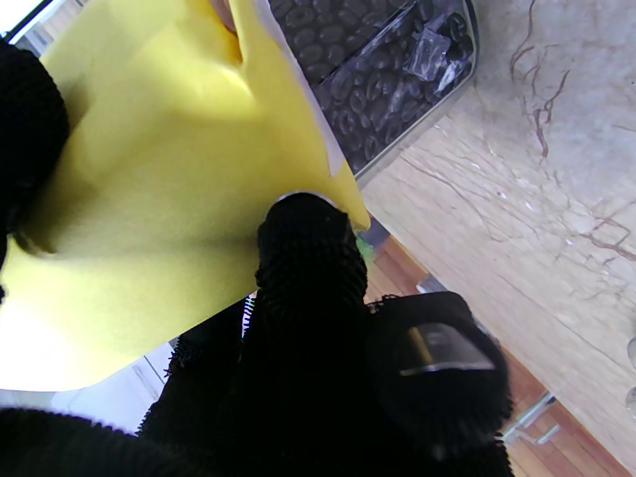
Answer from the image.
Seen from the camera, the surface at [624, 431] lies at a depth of 387mm.
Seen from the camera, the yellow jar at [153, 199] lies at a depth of 81mm.
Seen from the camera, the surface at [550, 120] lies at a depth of 188mm.
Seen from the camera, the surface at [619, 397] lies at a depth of 347mm.
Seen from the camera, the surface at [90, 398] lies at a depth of 566mm.
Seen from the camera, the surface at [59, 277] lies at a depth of 86mm.
